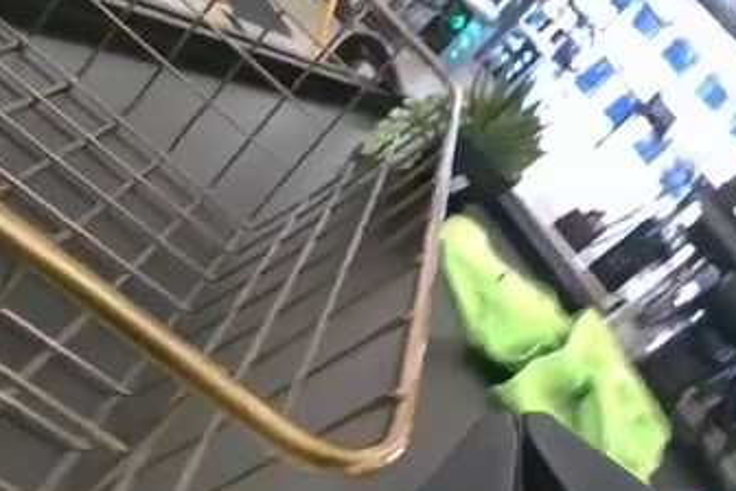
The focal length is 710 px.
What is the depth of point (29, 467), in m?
0.200
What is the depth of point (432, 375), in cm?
41.2
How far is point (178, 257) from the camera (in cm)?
31.0
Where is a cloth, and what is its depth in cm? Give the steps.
Pixel: (577, 384)
Edge pixels: (450, 285), (665, 443)
Size in pixels = √((665 - 450)² + (443 - 285)²) = 267 px
True size ≈ 20.0 cm
Depth = focal length × true size / size in pixels = 710 × 20.0 / 267 = 53.2 cm
